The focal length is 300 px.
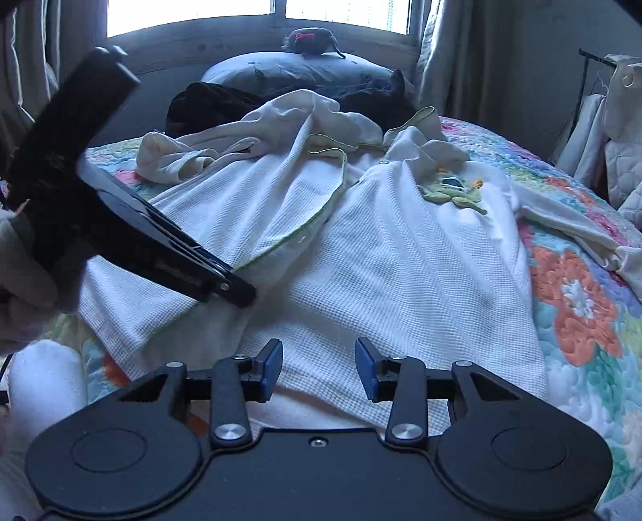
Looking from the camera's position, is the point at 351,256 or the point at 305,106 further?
the point at 305,106

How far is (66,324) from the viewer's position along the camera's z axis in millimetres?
213

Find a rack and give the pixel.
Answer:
(583,78)

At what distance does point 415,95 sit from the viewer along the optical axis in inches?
43.76

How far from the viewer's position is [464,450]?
0.047 metres

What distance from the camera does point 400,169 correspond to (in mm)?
402

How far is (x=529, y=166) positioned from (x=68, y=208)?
2.939 feet

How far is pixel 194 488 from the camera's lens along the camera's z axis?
0.129 feet

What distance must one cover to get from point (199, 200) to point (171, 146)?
16.1cm

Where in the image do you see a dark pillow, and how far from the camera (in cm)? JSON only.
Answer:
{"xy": [297, 76], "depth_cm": 71.4}

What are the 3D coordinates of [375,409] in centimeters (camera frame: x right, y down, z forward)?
(3.7, 8.4, 17.4)

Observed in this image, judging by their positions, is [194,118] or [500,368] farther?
[194,118]

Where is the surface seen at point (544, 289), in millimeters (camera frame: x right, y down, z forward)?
(249, 14, 256)

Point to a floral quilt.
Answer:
[578,305]

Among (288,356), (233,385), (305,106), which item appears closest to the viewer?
(233,385)

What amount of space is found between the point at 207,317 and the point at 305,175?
9.99 inches

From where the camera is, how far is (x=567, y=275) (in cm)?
27.5

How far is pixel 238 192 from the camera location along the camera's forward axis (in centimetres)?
35.5

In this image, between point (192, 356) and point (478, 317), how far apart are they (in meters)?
0.228

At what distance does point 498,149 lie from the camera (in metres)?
0.661
